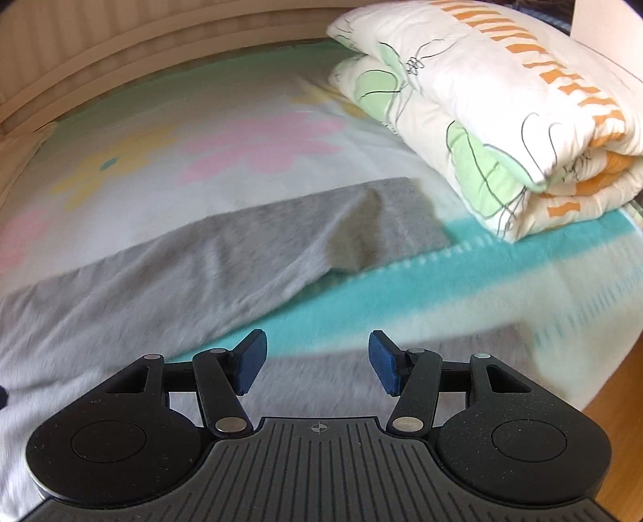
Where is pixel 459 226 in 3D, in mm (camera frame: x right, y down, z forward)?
(180, -58, 342)

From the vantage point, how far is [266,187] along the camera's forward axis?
1.177 ft

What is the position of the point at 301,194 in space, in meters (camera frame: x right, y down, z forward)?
(-0.019, -0.096, 0.358)

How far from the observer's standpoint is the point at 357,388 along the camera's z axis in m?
0.232

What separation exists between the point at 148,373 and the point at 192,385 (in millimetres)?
16

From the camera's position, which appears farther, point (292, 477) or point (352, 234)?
point (352, 234)

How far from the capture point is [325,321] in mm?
271

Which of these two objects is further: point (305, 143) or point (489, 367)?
point (305, 143)

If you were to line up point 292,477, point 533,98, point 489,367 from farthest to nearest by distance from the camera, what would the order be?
point 533,98, point 489,367, point 292,477

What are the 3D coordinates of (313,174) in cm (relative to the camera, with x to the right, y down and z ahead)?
(-0.4, -13.1, 38.2)

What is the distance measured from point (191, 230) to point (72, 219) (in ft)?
0.817

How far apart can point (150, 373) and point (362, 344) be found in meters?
0.204

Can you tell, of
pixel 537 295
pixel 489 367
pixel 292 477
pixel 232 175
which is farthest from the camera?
pixel 232 175

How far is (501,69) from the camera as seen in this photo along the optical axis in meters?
0.213

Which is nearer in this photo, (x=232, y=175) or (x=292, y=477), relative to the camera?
(x=292, y=477)

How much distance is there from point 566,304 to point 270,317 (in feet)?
1.128

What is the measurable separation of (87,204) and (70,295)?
182mm

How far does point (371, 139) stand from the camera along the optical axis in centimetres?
45.2

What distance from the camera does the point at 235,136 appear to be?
43.9cm

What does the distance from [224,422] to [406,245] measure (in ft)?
0.979

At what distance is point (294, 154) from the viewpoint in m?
0.405

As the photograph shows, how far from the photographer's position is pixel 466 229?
0.338 m

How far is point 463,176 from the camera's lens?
0.325 meters
